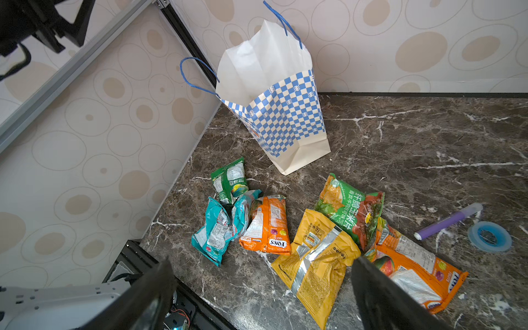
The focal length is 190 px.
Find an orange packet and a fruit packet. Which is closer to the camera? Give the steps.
Orange packet: at (266, 237), depth: about 45.9 cm
Fruit packet: at (230, 182), depth: about 60.3 cm
Comparison: 45.9 < 60.3
Closer to the camera: orange packet
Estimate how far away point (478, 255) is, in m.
0.345
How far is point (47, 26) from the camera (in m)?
0.221
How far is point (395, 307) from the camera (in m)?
0.064
